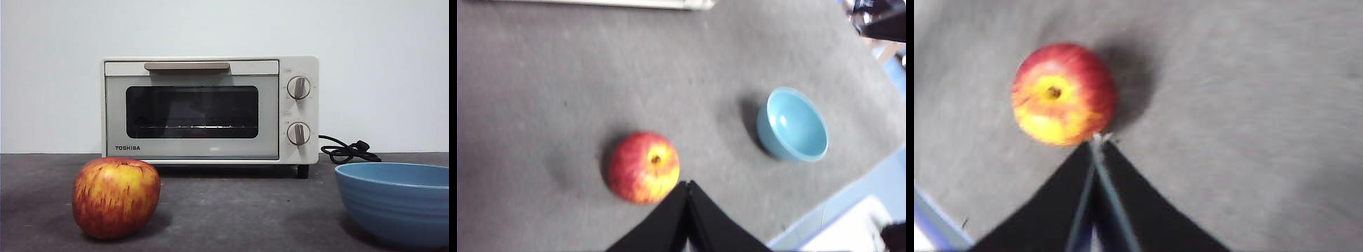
Left or right: where is the apple at [1063, 94] relative to the jaws?
left
Along the gripper's pointing direction, would the apple at [1063, 94] lie beyond a 0.12 m advance?
yes
